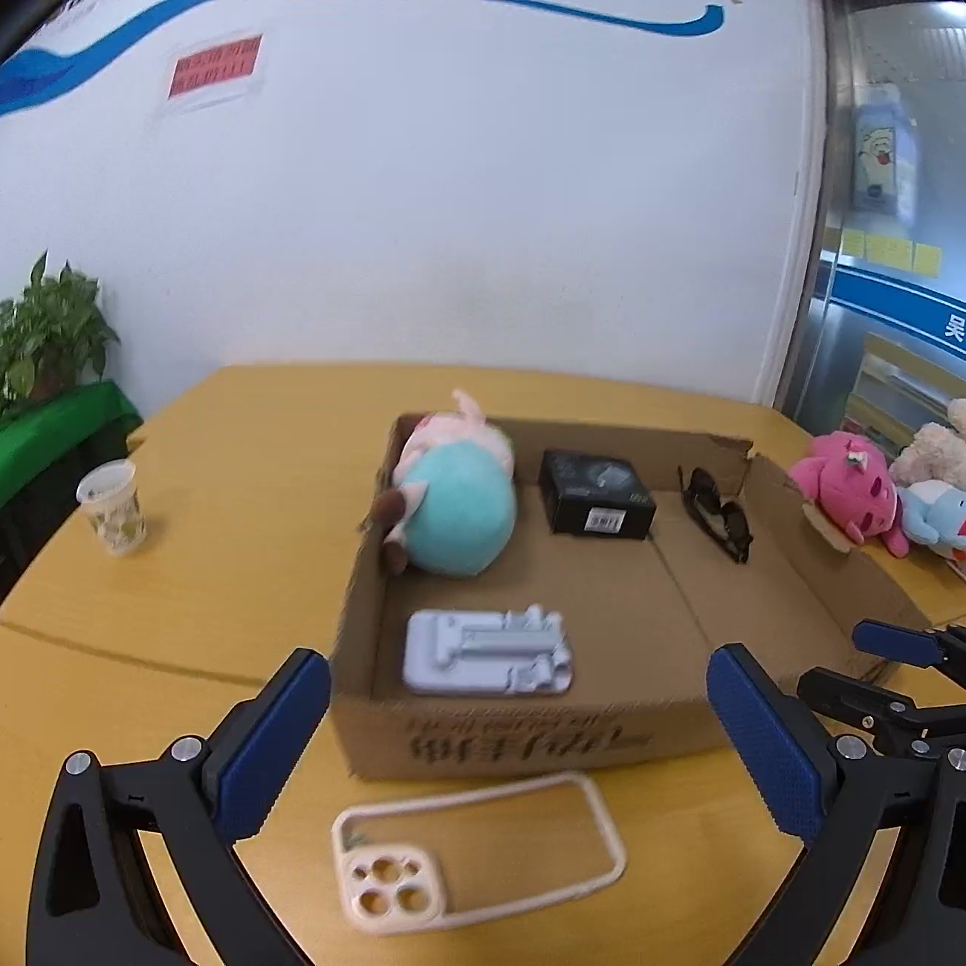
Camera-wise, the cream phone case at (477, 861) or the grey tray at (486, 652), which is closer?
It's the cream phone case.
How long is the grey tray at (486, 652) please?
About 10.8 centimetres.
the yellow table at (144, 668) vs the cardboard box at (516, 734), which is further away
The yellow table, by depth.
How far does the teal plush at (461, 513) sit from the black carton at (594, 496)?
Somewhere around 15.5 centimetres.
